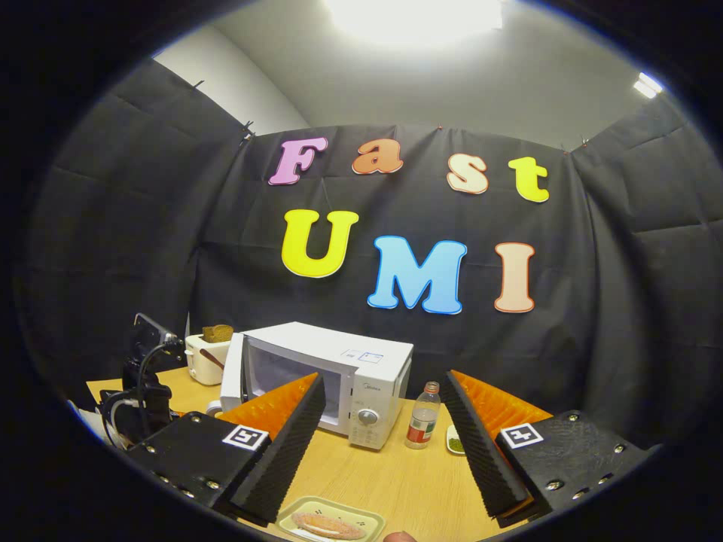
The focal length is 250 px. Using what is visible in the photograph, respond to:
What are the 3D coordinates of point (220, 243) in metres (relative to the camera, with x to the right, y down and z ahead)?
(-0.731, -0.163, 1.087)

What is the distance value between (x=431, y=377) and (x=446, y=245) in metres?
0.60

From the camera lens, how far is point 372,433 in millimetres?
410

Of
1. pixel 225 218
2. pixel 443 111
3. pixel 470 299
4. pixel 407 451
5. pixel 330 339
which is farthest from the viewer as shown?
pixel 443 111

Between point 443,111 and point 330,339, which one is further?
point 443,111

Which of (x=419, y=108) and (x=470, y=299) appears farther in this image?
(x=419, y=108)

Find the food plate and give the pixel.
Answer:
[330, 523]

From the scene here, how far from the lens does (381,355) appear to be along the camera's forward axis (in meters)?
0.55

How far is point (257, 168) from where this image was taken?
114.7 cm

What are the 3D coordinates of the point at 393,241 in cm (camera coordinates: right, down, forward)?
(12.6, -13.5, 94.6)

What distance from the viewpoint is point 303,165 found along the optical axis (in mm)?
1073

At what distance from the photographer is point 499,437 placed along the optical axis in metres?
0.06

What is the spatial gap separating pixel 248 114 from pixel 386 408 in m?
2.63

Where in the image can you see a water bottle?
(421, 415)

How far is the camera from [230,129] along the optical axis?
1139 millimetres

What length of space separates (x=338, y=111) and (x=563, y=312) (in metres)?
2.81

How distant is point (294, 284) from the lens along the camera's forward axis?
1.01 meters

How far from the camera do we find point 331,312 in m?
0.97

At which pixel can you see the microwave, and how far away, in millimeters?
(352, 369), 449 millimeters

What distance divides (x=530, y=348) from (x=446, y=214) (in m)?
0.71
